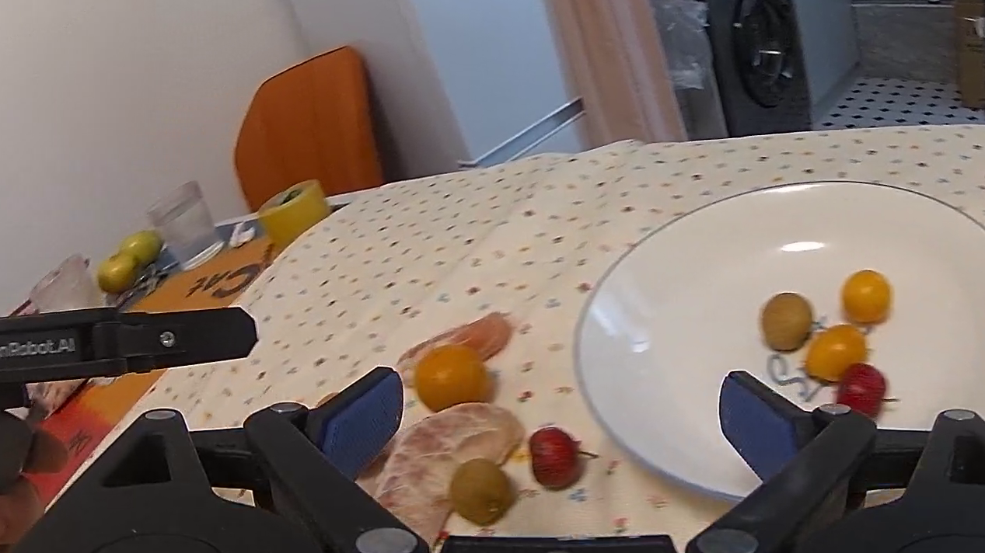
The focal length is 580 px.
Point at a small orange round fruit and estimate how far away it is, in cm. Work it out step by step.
Position in the image: (448, 375)
Opposite edges: (445, 344), (458, 404)
Span in pixels = sqrt((458 - 445)^2 + (404 - 344)^2) = 61 px
Actual span ≈ 3.2 cm
Depth = focal length * actual span / span in pixels = 580 * 3.2 / 61 = 30.4 cm
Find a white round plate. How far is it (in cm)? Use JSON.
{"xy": [668, 322], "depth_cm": 28.5}
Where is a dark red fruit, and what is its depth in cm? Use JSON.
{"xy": [863, 389], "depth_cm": 19.5}
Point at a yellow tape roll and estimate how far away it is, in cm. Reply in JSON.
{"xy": [302, 206], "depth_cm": 58.1}
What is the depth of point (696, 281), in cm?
30.1
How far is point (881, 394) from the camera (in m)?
0.194
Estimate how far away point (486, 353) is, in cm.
32.2
